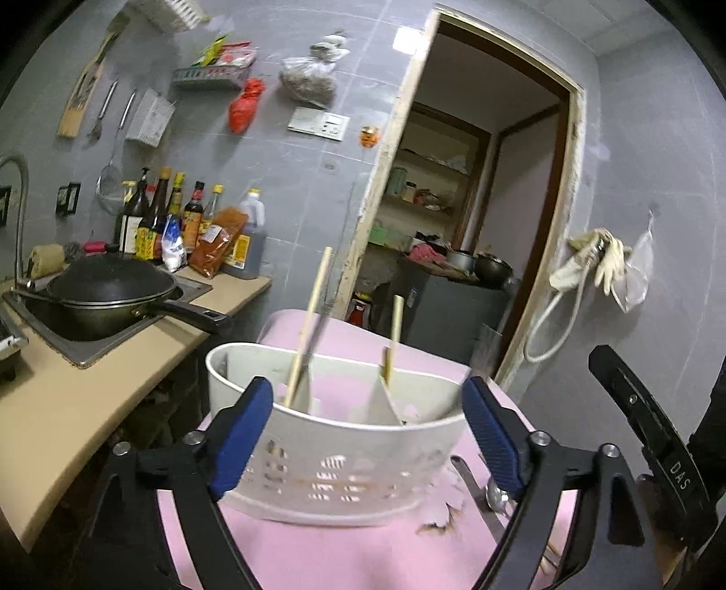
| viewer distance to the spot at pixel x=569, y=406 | 74 centimetres |
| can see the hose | Yes |
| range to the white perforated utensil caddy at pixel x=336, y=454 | 14 centimetres |
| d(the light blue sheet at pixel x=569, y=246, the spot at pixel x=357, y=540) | No light blue sheet visible |
